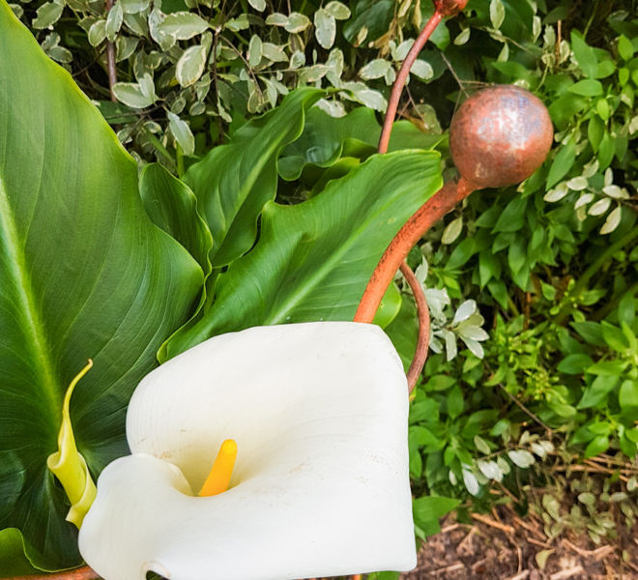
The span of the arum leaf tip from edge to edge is 1.7 cm.
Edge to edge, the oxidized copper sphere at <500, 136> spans 4.8 cm.
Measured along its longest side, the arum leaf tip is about 7.6 cm.
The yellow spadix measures 1.0 cm across.
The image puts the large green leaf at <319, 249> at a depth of 48.8 cm.
